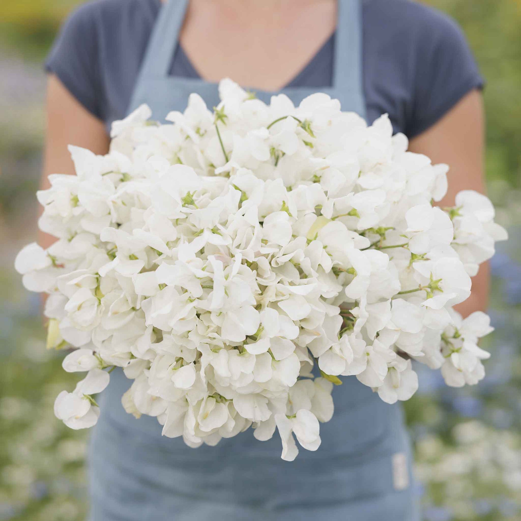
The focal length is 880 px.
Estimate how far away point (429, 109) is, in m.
0.819
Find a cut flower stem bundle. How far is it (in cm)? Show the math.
Location: (256, 269)
Edge pixels: (22, 273), (493, 251)
Span in pixels = √((493 - 22)² + (273 - 251)²) = 472 px
Real span ≈ 32.0 cm
Depth = focal length · real span / span in pixels = 880 · 32.0 / 472 = 59.7 cm
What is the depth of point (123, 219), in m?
0.620
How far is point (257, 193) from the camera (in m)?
0.591
